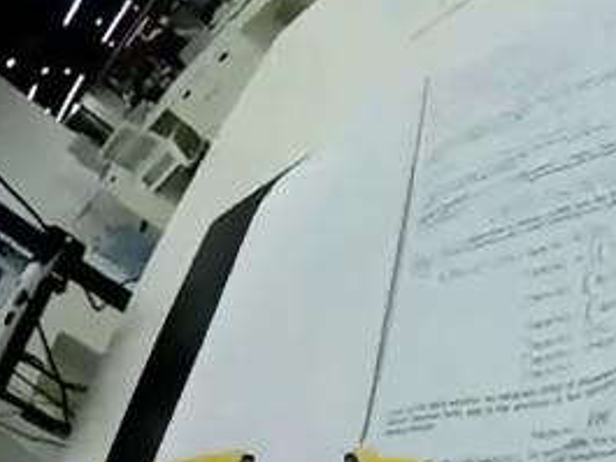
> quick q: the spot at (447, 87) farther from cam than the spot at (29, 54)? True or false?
false
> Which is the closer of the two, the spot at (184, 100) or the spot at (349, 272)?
the spot at (349, 272)
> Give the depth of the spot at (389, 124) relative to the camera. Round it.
1 ft
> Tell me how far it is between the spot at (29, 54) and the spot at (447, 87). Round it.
19 ft
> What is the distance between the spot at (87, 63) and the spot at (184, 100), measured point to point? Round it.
10 ft
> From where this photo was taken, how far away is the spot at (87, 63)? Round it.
16 ft
